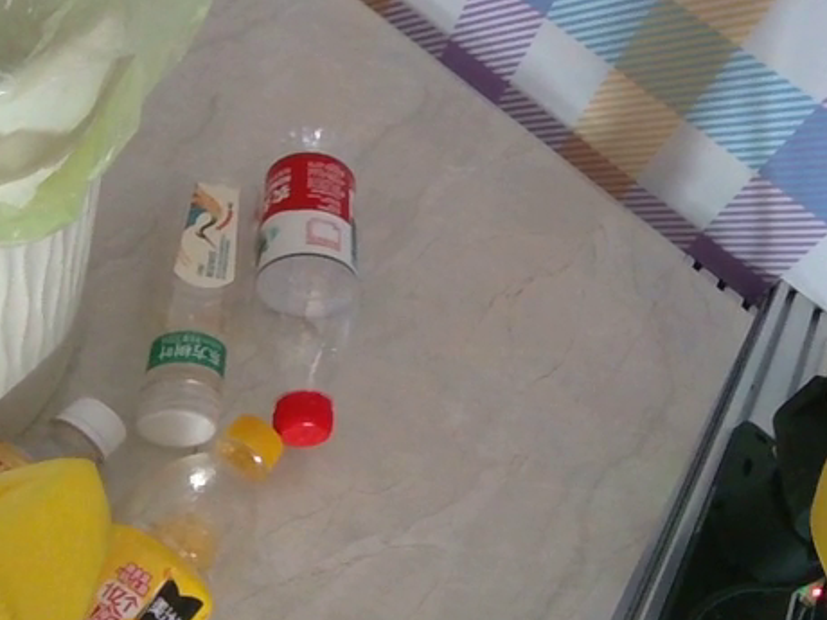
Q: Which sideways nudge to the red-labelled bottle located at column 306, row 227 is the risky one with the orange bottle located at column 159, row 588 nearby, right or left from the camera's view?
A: left
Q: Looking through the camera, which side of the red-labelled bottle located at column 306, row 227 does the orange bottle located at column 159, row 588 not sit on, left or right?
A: right
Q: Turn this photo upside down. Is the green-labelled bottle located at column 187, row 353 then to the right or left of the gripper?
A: right
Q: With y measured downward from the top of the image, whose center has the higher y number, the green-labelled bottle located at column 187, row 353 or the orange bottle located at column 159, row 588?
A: the orange bottle
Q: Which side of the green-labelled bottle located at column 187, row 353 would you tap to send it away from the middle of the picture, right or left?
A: right
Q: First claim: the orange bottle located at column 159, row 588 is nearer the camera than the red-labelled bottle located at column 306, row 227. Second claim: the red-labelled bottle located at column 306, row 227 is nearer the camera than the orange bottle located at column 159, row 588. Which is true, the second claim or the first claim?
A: the first claim
